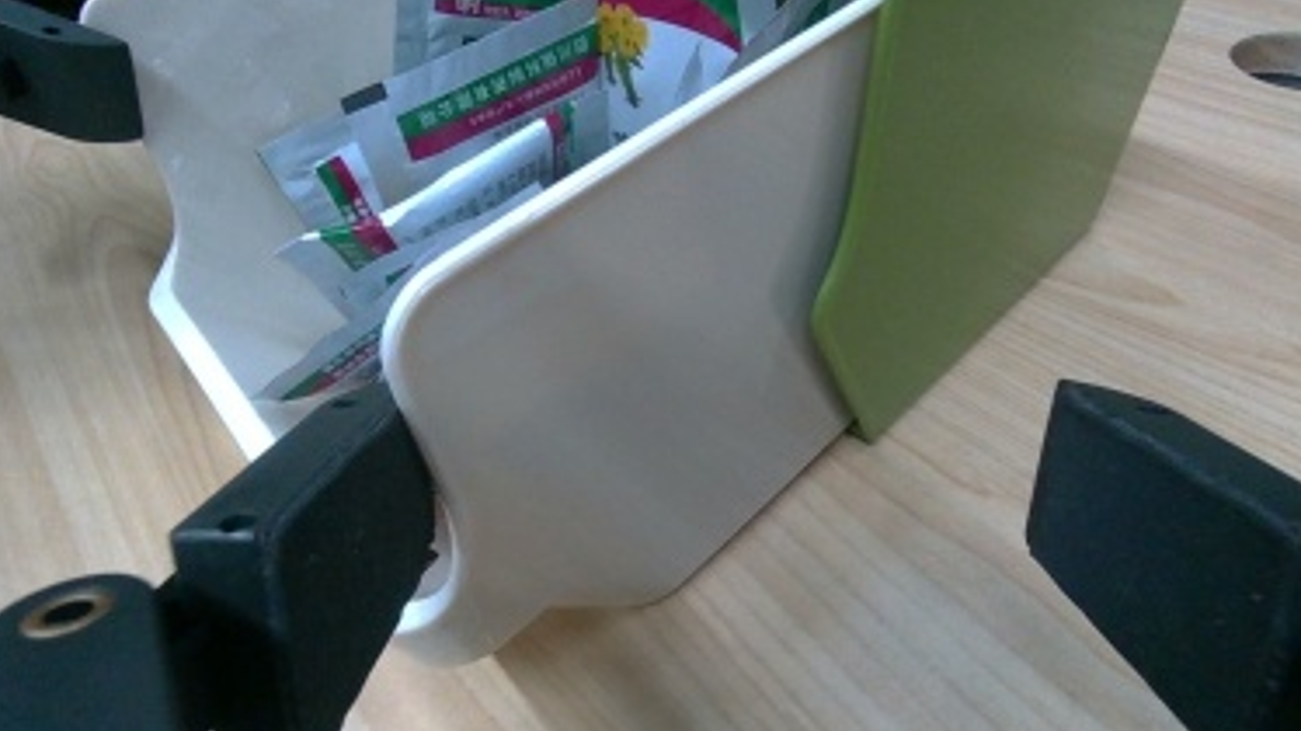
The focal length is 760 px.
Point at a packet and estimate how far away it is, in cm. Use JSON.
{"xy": [453, 102], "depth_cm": 17.7}
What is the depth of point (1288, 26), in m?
0.315
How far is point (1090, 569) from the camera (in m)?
0.086
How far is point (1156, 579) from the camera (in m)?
0.077
